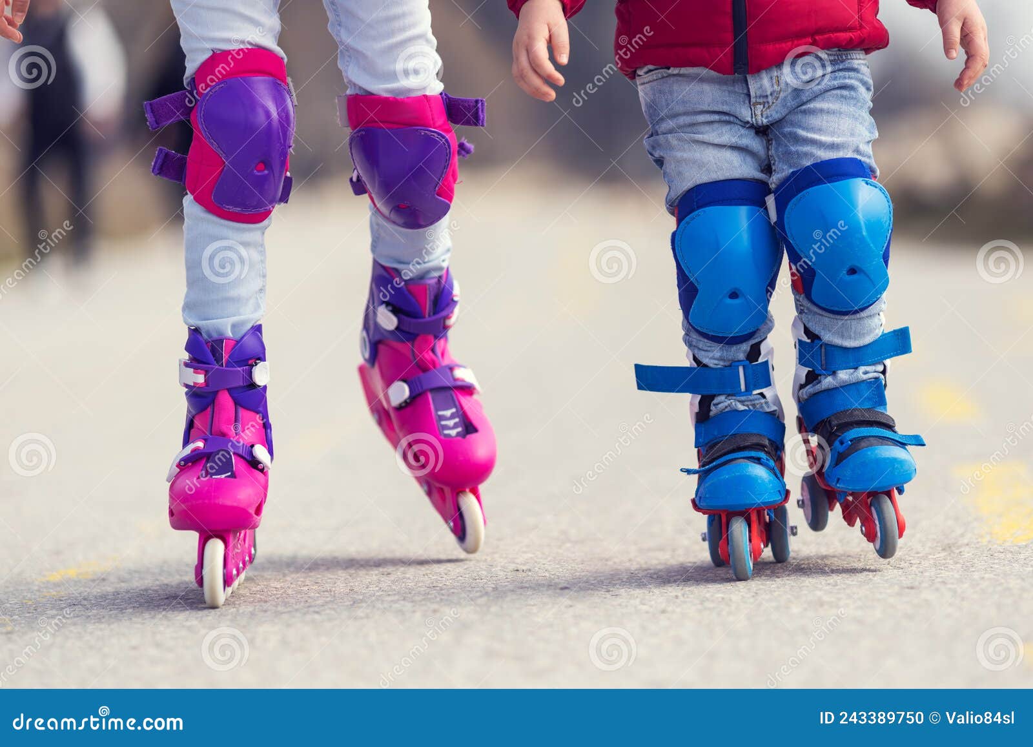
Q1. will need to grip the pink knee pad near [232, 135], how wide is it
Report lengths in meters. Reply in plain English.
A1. Somewhere near 0.12 meters.

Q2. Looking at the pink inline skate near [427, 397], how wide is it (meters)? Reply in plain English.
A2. Probably around 0.10 meters.

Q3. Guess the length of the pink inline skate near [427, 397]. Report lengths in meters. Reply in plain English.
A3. I'd put the pink inline skate near [427, 397] at 0.29 meters.

